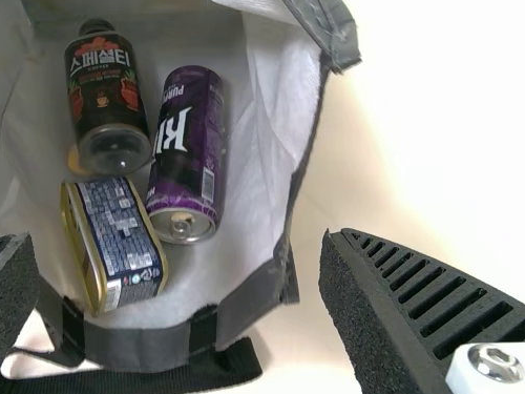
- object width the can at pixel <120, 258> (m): 0.055
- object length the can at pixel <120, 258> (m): 0.095
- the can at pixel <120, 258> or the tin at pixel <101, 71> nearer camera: can
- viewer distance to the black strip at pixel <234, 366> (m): 0.275
